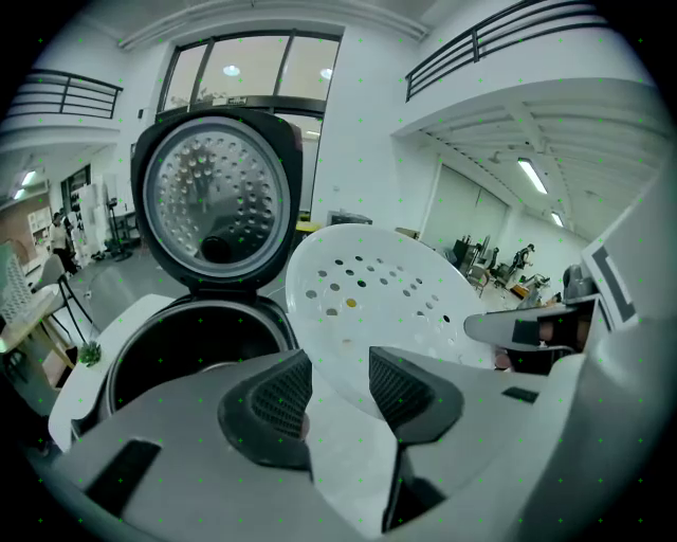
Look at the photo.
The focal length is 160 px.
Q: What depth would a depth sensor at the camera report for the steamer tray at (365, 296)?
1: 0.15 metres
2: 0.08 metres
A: 1
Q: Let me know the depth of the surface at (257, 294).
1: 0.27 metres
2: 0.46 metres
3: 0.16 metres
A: 1
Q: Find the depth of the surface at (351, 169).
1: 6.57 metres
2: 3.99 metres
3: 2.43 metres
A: 3
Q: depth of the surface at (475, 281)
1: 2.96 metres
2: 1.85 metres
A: 1
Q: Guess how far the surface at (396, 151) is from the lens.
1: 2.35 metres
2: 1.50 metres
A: 1
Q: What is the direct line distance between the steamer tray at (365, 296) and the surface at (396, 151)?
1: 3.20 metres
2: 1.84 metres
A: 1
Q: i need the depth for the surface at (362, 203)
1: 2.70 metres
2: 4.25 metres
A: 1
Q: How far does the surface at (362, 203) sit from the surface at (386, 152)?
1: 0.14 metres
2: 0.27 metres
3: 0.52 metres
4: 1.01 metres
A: 4
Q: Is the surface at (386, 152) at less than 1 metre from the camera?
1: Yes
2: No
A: 2
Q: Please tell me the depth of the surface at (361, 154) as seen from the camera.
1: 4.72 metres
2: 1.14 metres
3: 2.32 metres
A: 3
